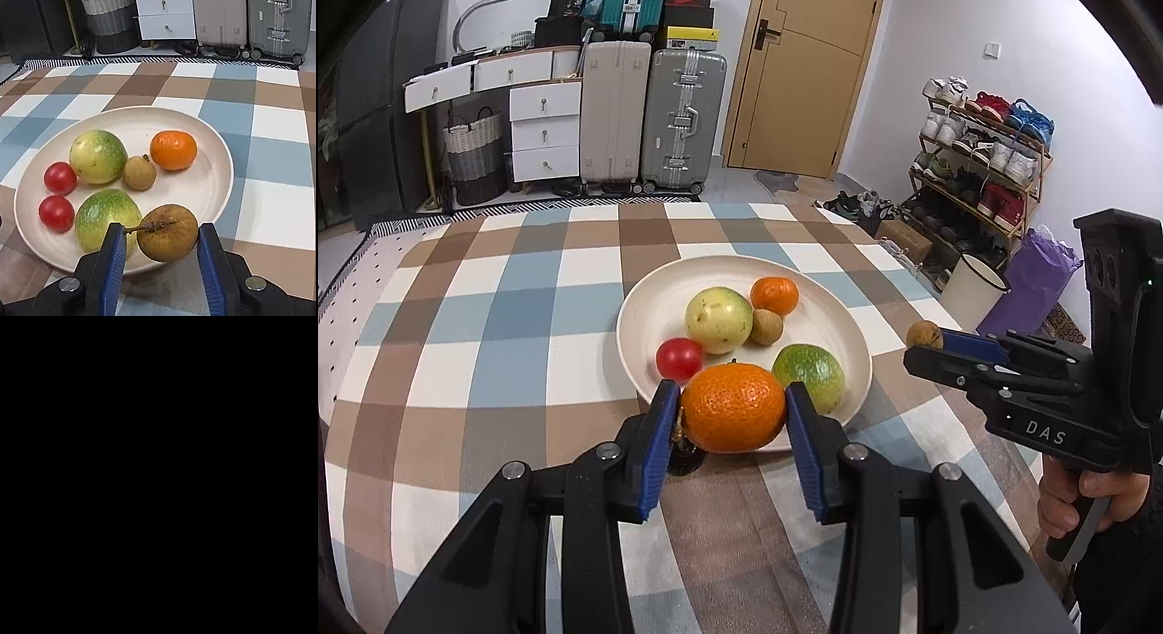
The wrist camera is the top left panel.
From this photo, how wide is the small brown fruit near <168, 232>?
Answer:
0.027 m
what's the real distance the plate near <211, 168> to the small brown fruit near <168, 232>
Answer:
0.147 m
